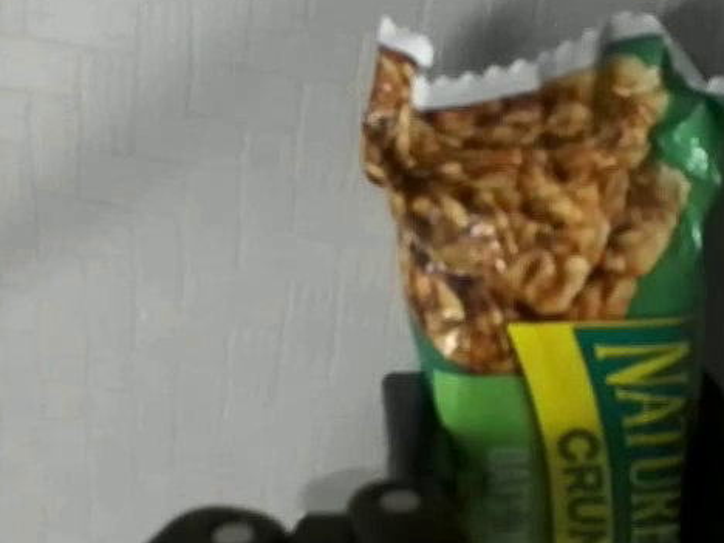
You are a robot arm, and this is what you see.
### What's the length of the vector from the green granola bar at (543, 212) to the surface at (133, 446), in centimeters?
I'd say 9.2 cm.

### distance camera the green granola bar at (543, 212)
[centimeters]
The depth is 13.9 cm.

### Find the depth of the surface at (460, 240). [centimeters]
Maybe 14.2 cm.

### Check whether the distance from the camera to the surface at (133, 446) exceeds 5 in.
yes

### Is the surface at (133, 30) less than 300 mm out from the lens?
yes

